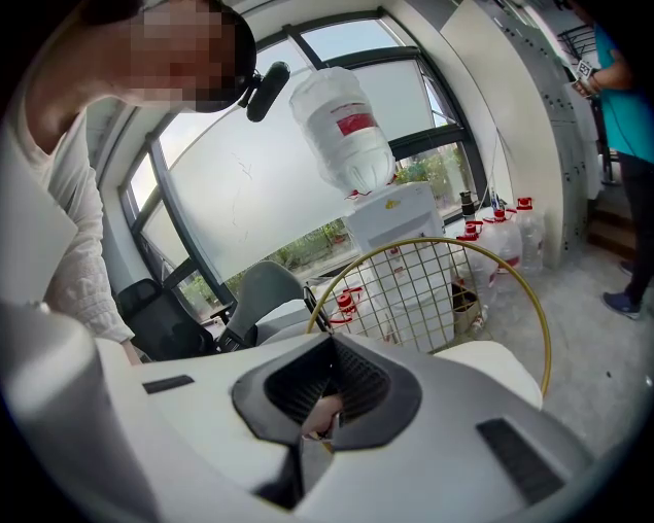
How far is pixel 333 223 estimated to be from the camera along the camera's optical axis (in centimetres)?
117.5

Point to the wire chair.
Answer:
(429, 272)

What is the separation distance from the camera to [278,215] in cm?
113.8

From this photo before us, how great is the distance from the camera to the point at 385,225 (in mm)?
456

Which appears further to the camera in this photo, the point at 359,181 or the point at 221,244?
the point at 221,244

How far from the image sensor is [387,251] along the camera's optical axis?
0.48m

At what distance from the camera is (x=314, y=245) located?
4.094 ft

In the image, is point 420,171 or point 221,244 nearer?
point 420,171

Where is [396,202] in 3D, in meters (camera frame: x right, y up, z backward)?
(0.208, 0.179, -0.429)

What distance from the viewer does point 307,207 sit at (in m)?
1.11

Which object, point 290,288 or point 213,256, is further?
point 213,256

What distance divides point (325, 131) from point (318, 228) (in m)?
0.78

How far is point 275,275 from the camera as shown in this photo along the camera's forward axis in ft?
2.66

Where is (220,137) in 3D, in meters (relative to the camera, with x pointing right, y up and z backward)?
(-0.863, 0.997, -0.912)

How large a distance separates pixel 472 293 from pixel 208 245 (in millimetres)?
1996

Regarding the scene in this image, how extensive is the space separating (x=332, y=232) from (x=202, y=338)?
1.29 metres

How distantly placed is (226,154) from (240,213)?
1.640ft

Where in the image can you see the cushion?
[502, 370]

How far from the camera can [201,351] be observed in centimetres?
87.1
